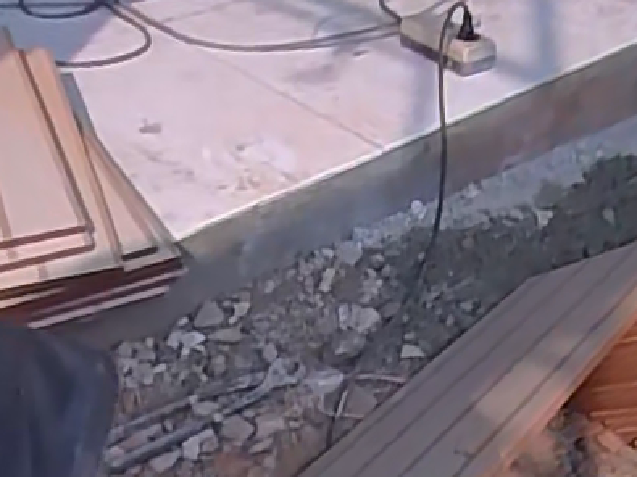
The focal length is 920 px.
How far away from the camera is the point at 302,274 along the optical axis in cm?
105.1

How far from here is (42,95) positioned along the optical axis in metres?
1.056

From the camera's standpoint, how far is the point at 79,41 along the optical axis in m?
1.384

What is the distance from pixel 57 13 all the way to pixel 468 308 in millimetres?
860

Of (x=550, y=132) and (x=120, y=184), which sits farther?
(x=550, y=132)

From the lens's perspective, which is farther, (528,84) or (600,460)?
(528,84)

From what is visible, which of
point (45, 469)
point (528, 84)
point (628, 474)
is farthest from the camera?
point (528, 84)

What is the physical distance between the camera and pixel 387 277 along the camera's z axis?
105.4cm

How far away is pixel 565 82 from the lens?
1270mm

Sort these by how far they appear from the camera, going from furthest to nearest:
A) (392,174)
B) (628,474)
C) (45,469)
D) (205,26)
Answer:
(205,26) > (392,174) > (628,474) > (45,469)

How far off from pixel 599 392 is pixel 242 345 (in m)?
0.358

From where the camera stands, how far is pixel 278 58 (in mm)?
1315

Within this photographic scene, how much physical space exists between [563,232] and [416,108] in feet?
0.832

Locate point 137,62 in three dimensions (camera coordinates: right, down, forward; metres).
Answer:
(-0.246, -0.240, 1.281)

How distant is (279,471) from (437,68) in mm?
607

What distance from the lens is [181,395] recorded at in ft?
2.948

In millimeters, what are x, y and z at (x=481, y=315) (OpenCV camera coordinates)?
(182, 86, 1026)

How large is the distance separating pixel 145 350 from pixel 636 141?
807 mm

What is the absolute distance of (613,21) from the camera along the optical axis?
55.28 inches

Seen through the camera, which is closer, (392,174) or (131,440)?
(131,440)

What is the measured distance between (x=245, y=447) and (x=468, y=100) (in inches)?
22.77

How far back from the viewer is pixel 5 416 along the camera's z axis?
0.345m

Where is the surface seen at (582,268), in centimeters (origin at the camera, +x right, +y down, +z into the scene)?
(29.4, 3.3, 101.6)
